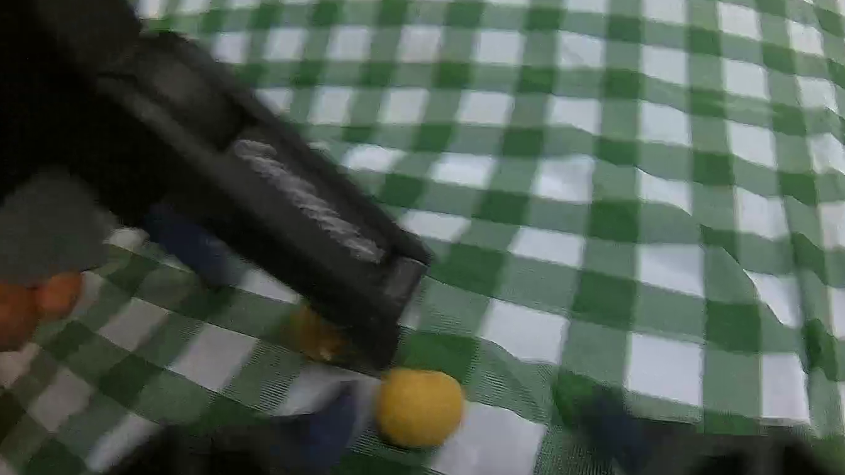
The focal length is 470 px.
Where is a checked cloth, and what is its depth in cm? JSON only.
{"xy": [671, 112], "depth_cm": 27.2}
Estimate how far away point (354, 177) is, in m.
0.28
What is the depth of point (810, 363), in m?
0.17
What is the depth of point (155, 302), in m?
0.20
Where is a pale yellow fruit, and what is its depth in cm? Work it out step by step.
Pixel: (419, 405)
Endpoints: (376, 405), (462, 412)
Apparent span = √((462 − 376)² + (412 − 405)²) = 86 px
Physical span ≈ 2.7 cm
Distance = focal length × physical span ÷ apparent span = 470 × 2.7 ÷ 86 = 14.8 cm
